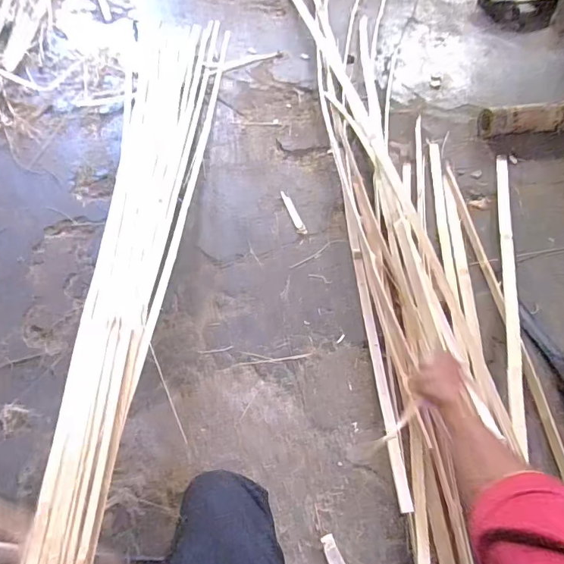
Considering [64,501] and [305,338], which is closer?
[64,501]

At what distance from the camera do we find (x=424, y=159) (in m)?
1.177

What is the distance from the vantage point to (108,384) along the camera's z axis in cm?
59.2

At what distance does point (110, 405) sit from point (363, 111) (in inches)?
39.62

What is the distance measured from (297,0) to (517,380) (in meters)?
1.456

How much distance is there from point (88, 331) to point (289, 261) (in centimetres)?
48.0

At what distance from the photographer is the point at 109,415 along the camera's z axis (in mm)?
557

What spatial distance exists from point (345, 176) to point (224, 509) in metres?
0.826

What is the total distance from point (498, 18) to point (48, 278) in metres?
1.657

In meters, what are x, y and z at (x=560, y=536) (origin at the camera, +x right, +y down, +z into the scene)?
(0.184, 0.168, 0.285)

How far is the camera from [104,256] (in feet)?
2.590

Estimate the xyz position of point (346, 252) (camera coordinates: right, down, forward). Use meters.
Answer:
(0.146, -0.065, 1.017)

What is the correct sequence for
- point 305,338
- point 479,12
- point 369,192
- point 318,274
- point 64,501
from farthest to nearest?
point 479,12 → point 369,192 → point 318,274 → point 305,338 → point 64,501

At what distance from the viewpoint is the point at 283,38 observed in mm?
1499

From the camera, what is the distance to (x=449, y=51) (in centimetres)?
152.1

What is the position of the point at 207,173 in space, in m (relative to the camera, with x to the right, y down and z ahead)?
(-0.189, -0.273, 1.130)

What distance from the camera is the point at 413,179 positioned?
1147 millimetres

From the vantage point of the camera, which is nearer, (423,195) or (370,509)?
(370,509)

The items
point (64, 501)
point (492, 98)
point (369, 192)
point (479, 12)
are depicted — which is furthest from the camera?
point (479, 12)

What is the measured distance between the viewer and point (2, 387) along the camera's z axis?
78.5 centimetres

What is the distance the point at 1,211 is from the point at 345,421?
89.7 cm

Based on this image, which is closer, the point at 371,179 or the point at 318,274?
the point at 318,274

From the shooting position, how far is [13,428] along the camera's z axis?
74.3cm
